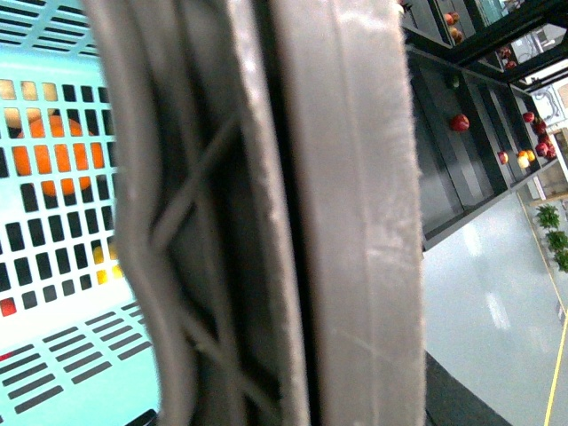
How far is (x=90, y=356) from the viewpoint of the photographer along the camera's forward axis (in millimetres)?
259

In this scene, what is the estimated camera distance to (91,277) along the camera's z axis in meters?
0.290

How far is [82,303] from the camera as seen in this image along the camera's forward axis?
0.287 meters

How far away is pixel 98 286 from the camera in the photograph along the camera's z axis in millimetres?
294

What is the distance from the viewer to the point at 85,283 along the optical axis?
28.8 cm

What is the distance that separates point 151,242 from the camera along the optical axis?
0.080 m

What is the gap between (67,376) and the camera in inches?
9.57

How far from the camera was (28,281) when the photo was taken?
26.2 centimetres

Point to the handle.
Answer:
(337, 222)
